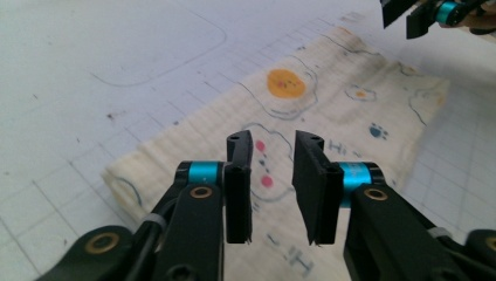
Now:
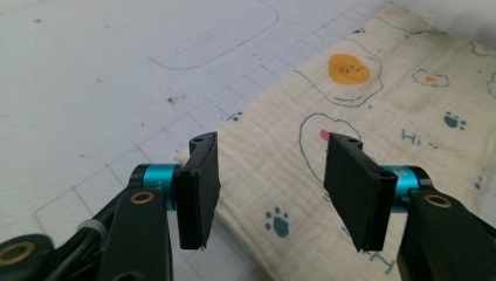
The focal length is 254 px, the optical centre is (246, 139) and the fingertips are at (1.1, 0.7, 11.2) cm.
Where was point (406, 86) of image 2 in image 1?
[338, 100]
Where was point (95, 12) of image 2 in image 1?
[39, 29]
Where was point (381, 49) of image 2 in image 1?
[319, 65]
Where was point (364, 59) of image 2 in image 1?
[301, 74]
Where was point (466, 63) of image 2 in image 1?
[394, 81]
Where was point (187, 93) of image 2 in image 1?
[128, 108]
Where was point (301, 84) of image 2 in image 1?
[241, 94]
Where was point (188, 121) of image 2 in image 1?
[127, 136]
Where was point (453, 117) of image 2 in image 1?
[377, 128]
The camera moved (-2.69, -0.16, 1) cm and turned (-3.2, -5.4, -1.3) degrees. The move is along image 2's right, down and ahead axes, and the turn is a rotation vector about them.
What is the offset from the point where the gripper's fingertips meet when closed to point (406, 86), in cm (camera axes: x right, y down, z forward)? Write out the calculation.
In image 1: (338, 100)
Lens distortion: small
Without the rotation = (338, 100) rotated by (3.2, 5.4, 1.3) degrees = (368, 86)
Shift in x = 368 - 406 = -38 px
Pixels from centre = 368 - 246 = 122 px
Depth = (focal length × move right - pixels from centre × move ahead) / shift = (254 × (-2.69) - 122 × 1) / (-38) = (-683.26 - 122) / (-38) = -805.26 / (-38) = 21.2 cm
Right of the camera ≈ 13.5 cm
Down from the camera ≈ -4.5 cm
Offset = (right, down, depth) - fingertips = (13.5, -4.5, 21.2) - (1.1, 0.7, 11.2) = (12.4, -5.2, 10.0) cm
Is that point where the fingertips would close? no
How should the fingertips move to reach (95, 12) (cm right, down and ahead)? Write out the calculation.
In image 1: (39, 29)
Lens distortion: small
Without the rotation = (39, 29) rotated by (3.2, 5.4, 1.3) degrees = (74, 16)
Shift in x = 74 - 95 = -21 px
Pixels from centre = 74 - 246 = -172 px
Depth = (focal length × move right - pixels from centre × move ahead) / shift = (254 × (-2.69) - (-172) × 1) / (-21) = (-683.26 - (-172)) / (-21) = -511.26 / (-21) = 24.3 cm
Right of the camera ≈ -14.7 cm
Down from the camera ≈ -12.3 cm
Offset = (right, down, depth) - fingertips = (-14.7, -12.3, 24.3) - (1.1, 0.7, 11.2) = (-15.8, -13.0, 13.1) cm
Is that point where the fingertips would close? no
